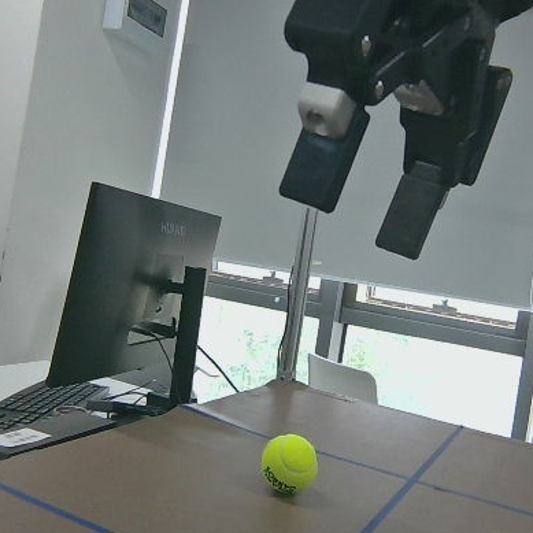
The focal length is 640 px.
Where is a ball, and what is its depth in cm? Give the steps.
Location: (289, 462)
Opposite edges: (289, 435), (289, 493)
Size in pixels = 493 − 435 = 58 px
Physical size ≈ 6.7 cm
Distance = focal length × physical size / size in pixels = 640 × 6.7 / 58 = 73.9 cm
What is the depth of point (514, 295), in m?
2.287
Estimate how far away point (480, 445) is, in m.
1.117
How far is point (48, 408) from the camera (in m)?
1.188
